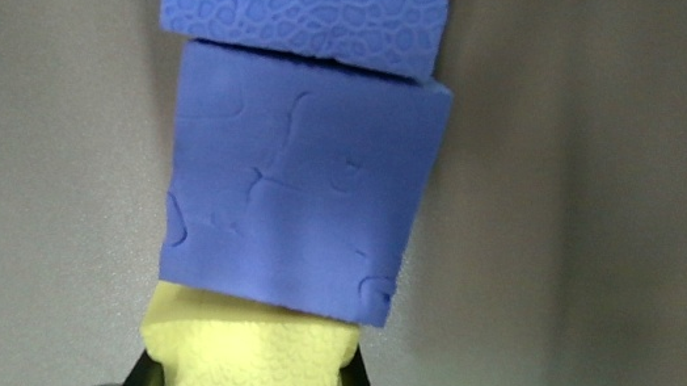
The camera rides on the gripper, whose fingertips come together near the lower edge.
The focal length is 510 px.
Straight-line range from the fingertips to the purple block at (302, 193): 7.7 centimeters.
